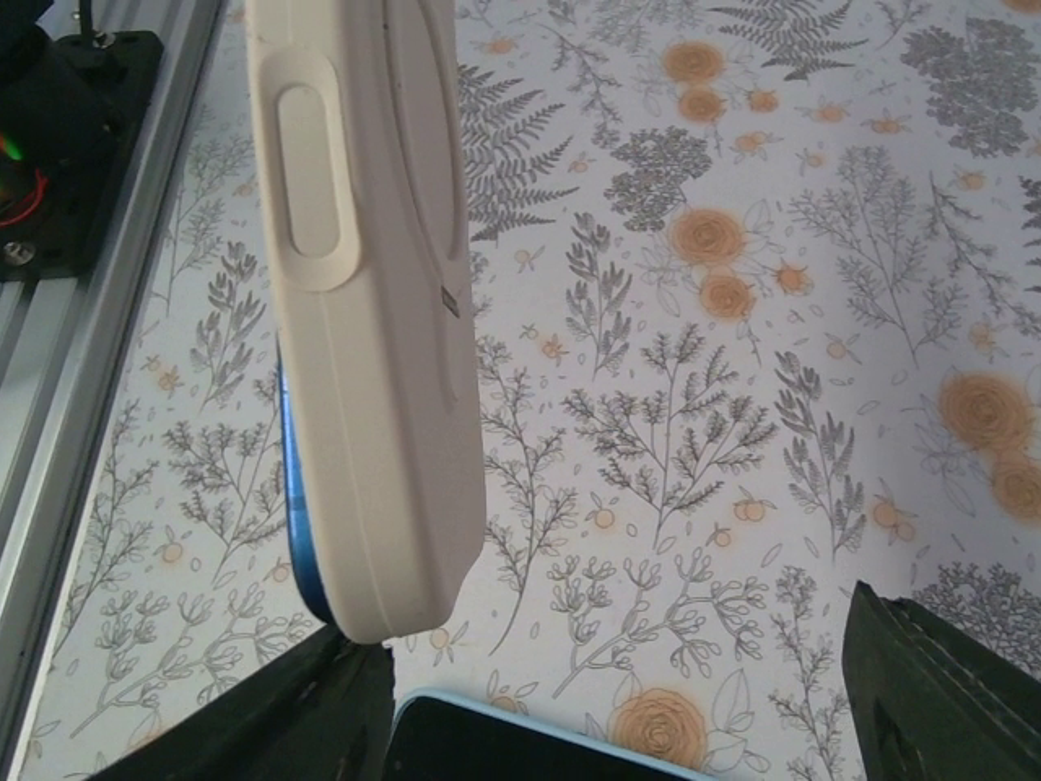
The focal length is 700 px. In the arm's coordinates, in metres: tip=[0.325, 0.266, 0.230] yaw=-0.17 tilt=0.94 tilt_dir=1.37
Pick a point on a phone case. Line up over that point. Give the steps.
Phone case: at (348, 61)
Spot straight below the gripper: (618, 729)
Error right in the image ~ -0.031 m
Error up in the image ~ 0.049 m
Image right, in the arm's axes = (cos(yaw), sin(yaw)) = (cos(-0.17), sin(-0.17)) = (0.986, -0.169)
Image up, in the arm's axes = (-sin(yaw), cos(yaw)) = (0.169, 0.986)
Move = error right * image right + error up * image up = -0.031 * (0.986, -0.169) + 0.049 * (0.169, 0.986) = (-0.022, 0.054) m
New position = tip + move = (0.325, 0.266) + (-0.022, 0.054) = (0.303, 0.320) m
Length of the move = sqrt((-0.022)**2 + 0.054**2) = 0.058 m
Lined up already (within 0.02 m)? 0.058 >= 0.02, so no
